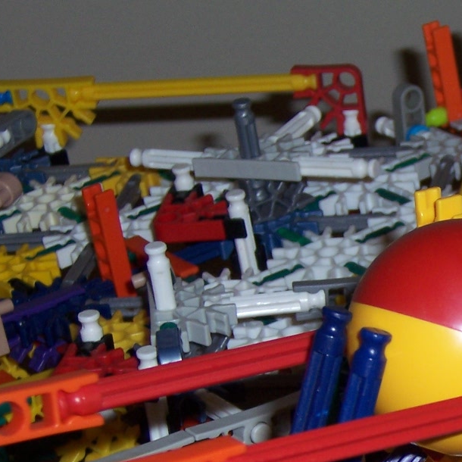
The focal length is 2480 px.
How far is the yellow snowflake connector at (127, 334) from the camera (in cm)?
75.5
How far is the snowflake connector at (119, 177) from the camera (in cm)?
86.8
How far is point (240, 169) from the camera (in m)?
0.775
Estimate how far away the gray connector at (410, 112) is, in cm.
91.3
